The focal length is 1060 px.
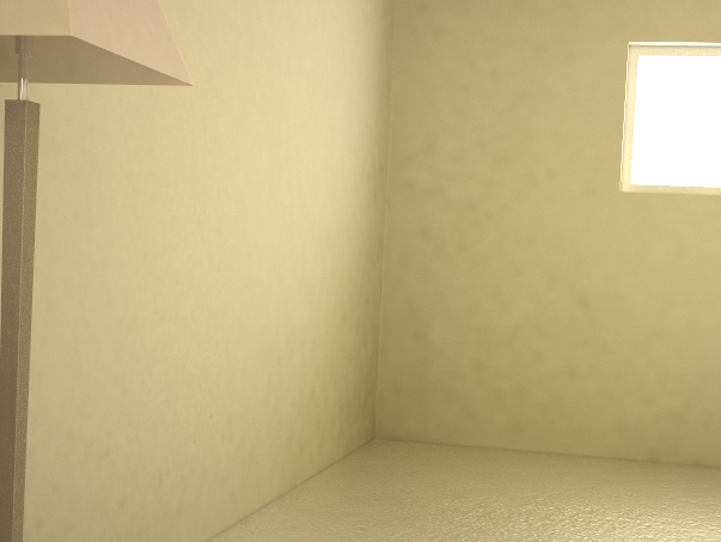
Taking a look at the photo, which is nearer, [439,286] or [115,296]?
[115,296]

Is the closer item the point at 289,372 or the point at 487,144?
the point at 289,372

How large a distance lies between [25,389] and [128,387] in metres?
1.14

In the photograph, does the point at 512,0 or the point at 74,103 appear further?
the point at 512,0

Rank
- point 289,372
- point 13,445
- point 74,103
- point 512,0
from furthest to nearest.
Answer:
1. point 512,0
2. point 289,372
3. point 74,103
4. point 13,445

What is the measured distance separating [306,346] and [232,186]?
119 cm

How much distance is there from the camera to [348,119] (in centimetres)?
550

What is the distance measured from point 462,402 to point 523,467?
2.27 ft

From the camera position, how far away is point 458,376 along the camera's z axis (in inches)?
245

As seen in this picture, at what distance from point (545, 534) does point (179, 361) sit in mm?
1668

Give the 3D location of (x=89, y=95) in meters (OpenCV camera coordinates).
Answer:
(-0.75, -0.49, 3.02)

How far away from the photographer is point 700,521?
4.55m

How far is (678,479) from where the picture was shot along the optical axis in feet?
18.0

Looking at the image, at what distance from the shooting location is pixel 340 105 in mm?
5339

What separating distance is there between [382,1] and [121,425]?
349 centimetres

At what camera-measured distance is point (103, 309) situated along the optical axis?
10.3 ft

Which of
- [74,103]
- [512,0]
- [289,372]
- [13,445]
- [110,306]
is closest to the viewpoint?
[13,445]

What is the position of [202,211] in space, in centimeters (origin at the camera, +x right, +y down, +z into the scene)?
(-55, -21, 379)

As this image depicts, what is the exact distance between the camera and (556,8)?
607 cm

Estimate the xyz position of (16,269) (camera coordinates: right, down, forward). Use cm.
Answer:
(-68, 0, 215)

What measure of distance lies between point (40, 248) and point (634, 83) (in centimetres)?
415

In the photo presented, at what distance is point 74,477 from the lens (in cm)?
303

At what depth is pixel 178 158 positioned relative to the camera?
3589mm
